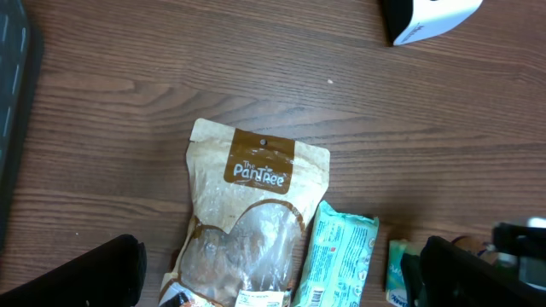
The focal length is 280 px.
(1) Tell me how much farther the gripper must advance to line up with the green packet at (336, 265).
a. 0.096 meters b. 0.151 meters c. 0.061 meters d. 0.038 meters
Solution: b
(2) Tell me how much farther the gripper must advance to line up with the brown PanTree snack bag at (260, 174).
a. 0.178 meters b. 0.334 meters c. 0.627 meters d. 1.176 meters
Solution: a
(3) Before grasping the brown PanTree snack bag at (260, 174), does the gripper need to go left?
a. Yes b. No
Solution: a
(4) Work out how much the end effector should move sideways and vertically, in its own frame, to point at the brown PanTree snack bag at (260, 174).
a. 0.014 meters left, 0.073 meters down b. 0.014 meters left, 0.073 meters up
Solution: a
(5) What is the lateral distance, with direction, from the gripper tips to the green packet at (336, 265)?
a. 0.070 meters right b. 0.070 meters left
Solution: a
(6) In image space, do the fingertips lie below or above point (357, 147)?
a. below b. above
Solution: a
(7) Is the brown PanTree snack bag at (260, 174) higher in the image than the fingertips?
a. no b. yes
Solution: b
